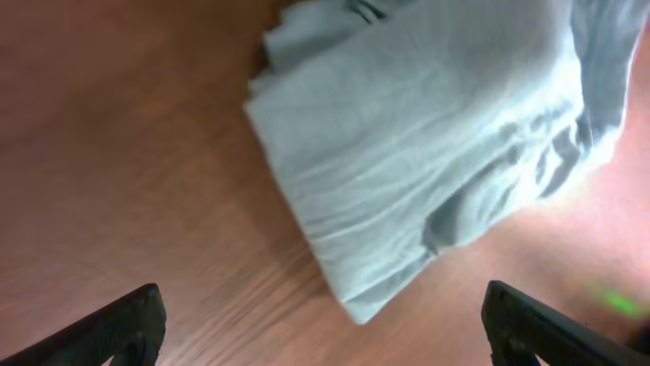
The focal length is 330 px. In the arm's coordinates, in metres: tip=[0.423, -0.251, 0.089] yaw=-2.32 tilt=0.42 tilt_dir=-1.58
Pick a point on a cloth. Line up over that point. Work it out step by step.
Cloth: at (437, 106)
Where the gripper would land: (269, 214)
Offset right in the picture ≈ 0.064 m
Offset up in the picture ≈ 0.059 m
Picture right, in the arm's axes = (cos(yaw), sin(yaw)) = (cos(-2.32), sin(-2.32)) = (-0.681, -0.732)
Picture up, in the arm's axes = (-sin(yaw), cos(yaw)) = (0.732, -0.681)
Move = offset right * picture right + offset up * picture up = 0.064 * (-0.681, -0.732) + 0.059 * (0.732, -0.681) = (0.000, -0.087) m
Goal = tip + move = (0.423, -0.251) + (0.000, -0.087) = (0.423, -0.338) m
Length of the move = sqrt(0.000^2 + (-0.087)^2) = 0.087 m
Lined up to begin with (within 0.02 m)? 0.087 >= 0.02, so no
